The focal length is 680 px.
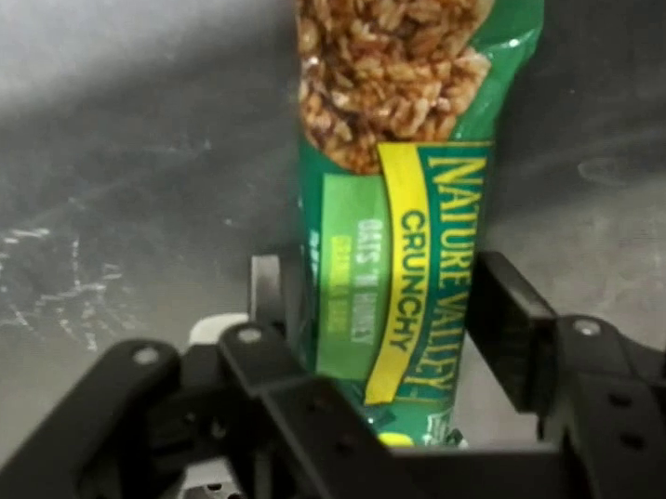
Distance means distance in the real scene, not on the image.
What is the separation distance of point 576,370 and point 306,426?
44 mm

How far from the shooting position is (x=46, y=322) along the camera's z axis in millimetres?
181

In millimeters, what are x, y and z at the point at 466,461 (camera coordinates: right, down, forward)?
(18, 29, 97)

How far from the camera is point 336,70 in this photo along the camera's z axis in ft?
0.449

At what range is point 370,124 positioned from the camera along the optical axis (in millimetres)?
138

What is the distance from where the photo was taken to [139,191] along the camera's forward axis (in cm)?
16.6

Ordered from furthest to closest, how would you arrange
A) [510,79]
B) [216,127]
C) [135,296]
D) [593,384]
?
[135,296]
[216,127]
[510,79]
[593,384]

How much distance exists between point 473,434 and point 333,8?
13.6cm

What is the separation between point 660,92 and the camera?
0.541 ft

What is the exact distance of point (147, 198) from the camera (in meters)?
0.167

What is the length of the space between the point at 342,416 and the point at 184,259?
0.309ft

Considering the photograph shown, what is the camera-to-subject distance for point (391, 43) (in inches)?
5.26

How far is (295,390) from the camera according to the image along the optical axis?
3.93 inches

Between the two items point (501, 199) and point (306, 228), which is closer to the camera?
point (306, 228)

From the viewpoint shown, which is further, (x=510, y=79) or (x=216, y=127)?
(x=216, y=127)

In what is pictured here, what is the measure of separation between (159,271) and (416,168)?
0.076 meters

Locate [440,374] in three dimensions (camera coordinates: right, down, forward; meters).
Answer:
(0.025, 0.030, 0.167)

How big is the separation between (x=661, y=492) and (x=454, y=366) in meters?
0.086

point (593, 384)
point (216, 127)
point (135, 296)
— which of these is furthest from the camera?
point (135, 296)

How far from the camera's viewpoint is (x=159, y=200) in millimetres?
167

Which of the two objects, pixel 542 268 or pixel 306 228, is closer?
pixel 306 228

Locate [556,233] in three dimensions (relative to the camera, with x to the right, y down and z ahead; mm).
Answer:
(56, -4, 181)

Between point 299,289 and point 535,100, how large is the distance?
0.074m
